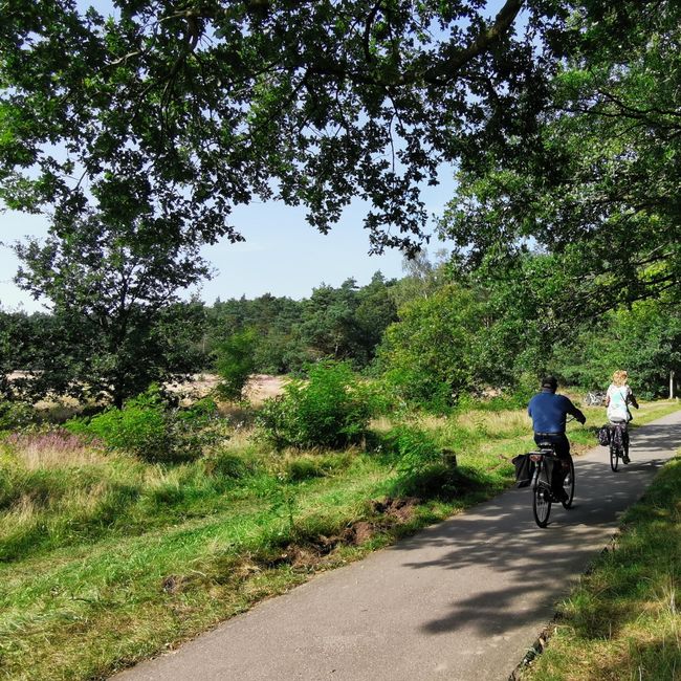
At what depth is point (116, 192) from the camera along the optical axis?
22.8 feet

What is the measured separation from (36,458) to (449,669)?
8.84 meters

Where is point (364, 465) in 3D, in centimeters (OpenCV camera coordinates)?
(52, 275, 1082)

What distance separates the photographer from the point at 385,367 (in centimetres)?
4306

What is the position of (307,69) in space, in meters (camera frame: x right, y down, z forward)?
(-0.43, -3.57, 6.49)

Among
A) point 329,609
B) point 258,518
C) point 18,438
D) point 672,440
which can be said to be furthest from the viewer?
point 672,440

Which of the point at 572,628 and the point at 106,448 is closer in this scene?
the point at 572,628

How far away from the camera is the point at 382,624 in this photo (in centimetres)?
384

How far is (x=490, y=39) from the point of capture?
593 centimetres

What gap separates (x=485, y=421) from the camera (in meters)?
17.4

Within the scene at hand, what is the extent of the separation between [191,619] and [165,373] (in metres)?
19.7

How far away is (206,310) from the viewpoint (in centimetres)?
2531

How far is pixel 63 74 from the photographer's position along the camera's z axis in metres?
5.88

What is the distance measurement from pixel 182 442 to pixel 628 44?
1083 centimetres

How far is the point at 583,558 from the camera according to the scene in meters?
4.95

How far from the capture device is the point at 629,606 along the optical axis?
12.0 ft

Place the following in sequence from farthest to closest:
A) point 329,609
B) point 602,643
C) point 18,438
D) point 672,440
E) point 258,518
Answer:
point 672,440
point 18,438
point 258,518
point 329,609
point 602,643

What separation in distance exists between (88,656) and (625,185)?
10862mm

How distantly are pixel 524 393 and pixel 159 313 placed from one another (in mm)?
17520

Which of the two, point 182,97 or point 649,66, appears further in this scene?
point 649,66

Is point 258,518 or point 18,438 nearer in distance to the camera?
point 258,518

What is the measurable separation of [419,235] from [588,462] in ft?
22.0

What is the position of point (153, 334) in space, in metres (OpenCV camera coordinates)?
(-8.31, -0.26, 21.89)
